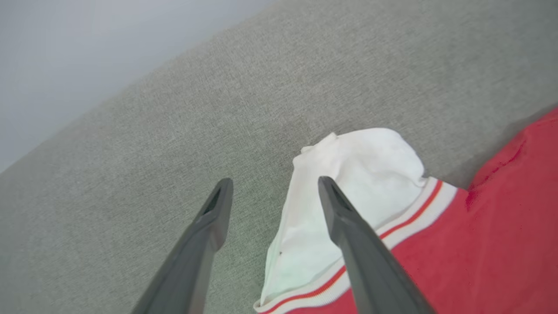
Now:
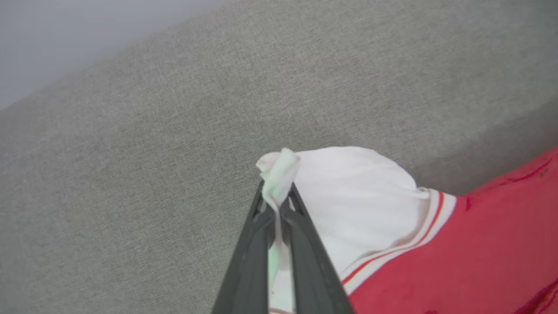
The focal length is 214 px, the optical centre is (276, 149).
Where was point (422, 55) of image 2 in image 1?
[409, 48]
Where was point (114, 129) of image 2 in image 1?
[119, 159]
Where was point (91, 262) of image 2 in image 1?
[100, 293]
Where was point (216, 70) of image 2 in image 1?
[207, 93]
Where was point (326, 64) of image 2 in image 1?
[312, 72]
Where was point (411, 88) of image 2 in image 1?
[403, 82]
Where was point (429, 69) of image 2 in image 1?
[419, 61]
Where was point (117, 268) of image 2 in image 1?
[124, 298]
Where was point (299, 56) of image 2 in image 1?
[284, 68]
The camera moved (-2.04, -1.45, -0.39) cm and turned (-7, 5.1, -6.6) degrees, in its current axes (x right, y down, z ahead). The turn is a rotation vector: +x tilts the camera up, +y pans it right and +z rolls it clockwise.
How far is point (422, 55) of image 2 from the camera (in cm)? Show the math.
Match in image 1: (409, 48)
Lens distortion: small
Without the rotation = (409, 48) rotated by (7, -5.1, 6.6) degrees = (403, 36)
Disparity in x = 403 - 422 = -19 px
Pixels from centre = 403 - 276 = 127 px
Depth = (focal length * move right - pixels from centre * move ahead) / disparity = (214 * (-2.04) - 127 * (-0.39)) / (-19) = (-436.56 - (-49.53)) / (-19) = -387.03 / (-19) = 20.4 cm
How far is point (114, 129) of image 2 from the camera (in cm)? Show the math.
Match in image 1: (119, 159)
Lens distortion: small
Without the rotation = (119, 159) rotated by (7, -5.1, 6.6) degrees = (88, 112)
Disparity in x = 88 - 114 = -26 px
Pixels from centre = 88 - 276 = -188 px
Depth = (focal length * move right - pixels from centre * move ahead) / disparity = (214 * (-2.04) - (-188) * (-0.39)) / (-26) = (-436.56 - 73.32) / (-26) = -509.88 / (-26) = 19.6 cm
